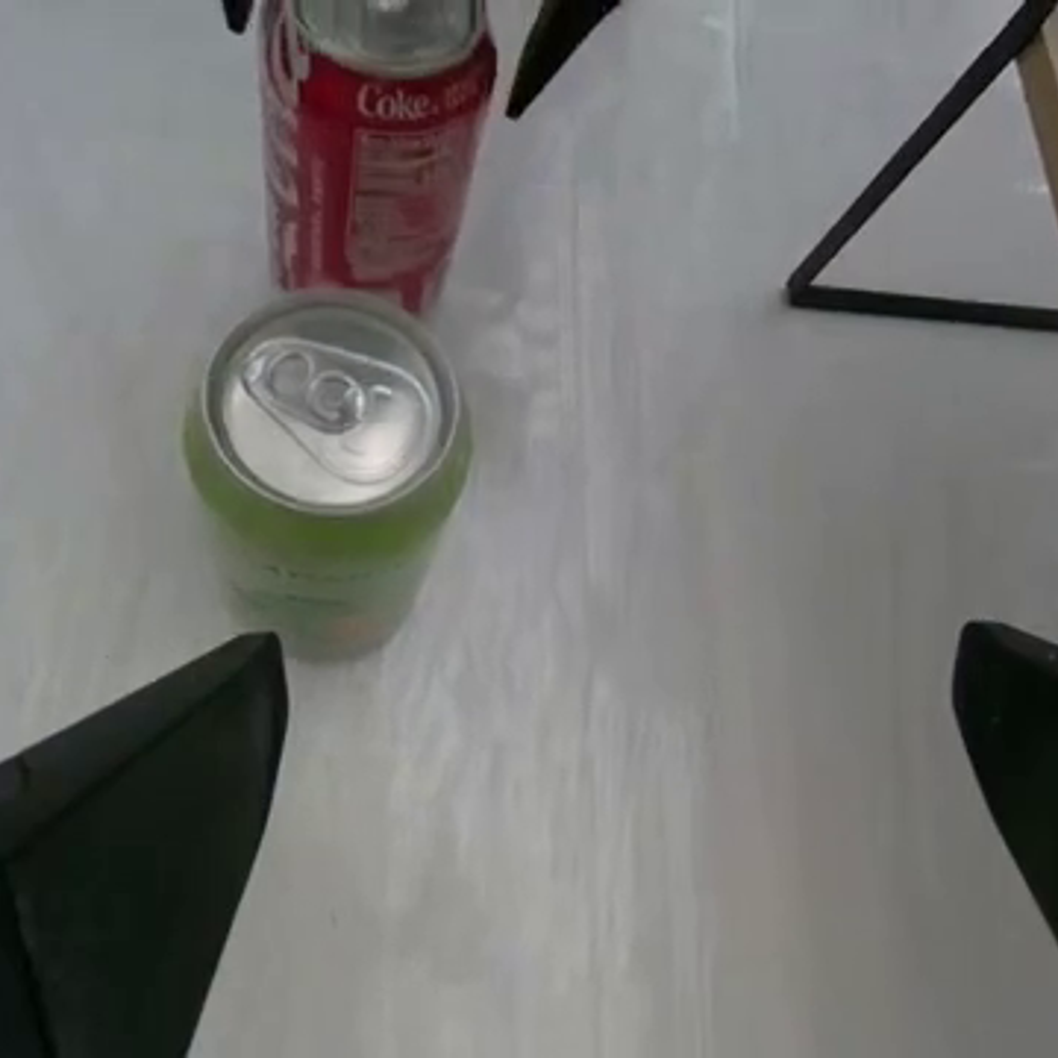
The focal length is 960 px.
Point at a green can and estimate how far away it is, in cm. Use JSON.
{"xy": [327, 424], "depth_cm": 21.2}
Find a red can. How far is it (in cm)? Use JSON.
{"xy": [377, 63], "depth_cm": 24.8}
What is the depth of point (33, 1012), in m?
0.063
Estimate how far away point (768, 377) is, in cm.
39.6
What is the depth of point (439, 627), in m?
0.330
